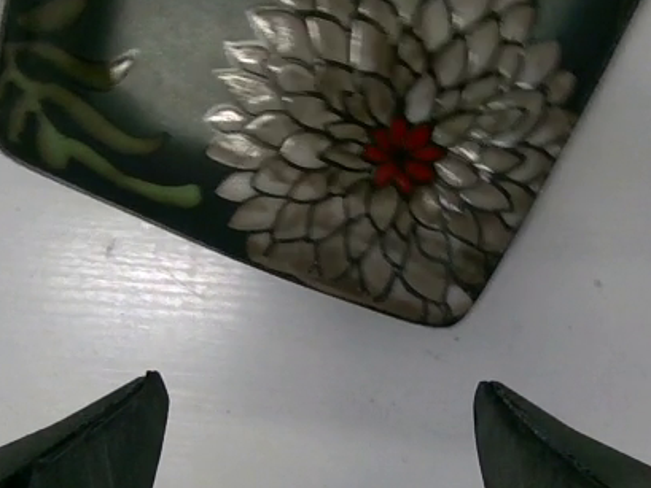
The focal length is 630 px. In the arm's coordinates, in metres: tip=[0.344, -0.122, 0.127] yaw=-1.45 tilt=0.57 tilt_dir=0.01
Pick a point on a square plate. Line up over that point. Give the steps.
Square plate: at (343, 110)
Going straight down, the gripper lands at: (312, 288)
Gap right in the picture ~ 0.012 m
Gap up in the picture ~ 0.064 m
Picture right, in the arm's axes = (cos(yaw), sin(yaw)) = (cos(-1.45), sin(-1.45)) = (0.121, -0.993)
Picture up, in the arm's axes = (-sin(yaw), cos(yaw)) = (0.993, 0.121)
Move = gap right * picture right + gap up * picture up = 0.012 * (0.121, -0.993) + 0.064 * (0.993, 0.121) = (0.065, -0.004) m
New position = tip + move = (0.344, -0.122) + (0.065, -0.004) = (0.409, -0.126) m
Distance to move = sqrt(0.065**2 + (-0.004)**2) = 0.065 m
Lined up before the move (within 0.02 m)? 0.065 >= 0.02, so no
